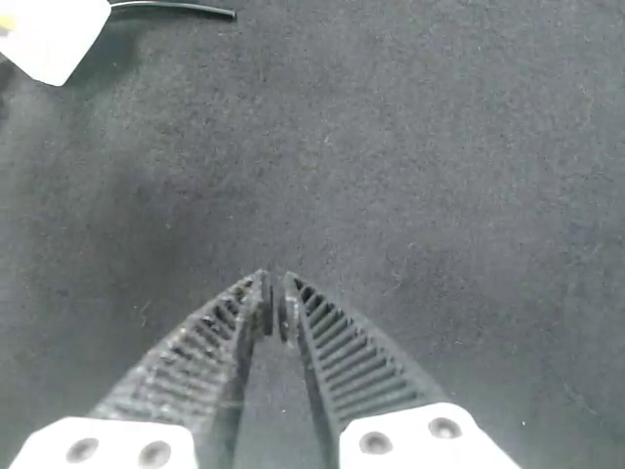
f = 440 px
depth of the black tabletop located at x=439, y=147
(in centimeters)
21.1

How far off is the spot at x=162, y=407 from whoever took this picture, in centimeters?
8.3

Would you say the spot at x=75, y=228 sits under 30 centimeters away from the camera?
yep

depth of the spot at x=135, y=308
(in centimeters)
19.7

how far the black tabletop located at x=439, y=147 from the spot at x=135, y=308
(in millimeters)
158

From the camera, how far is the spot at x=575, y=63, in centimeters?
21.9

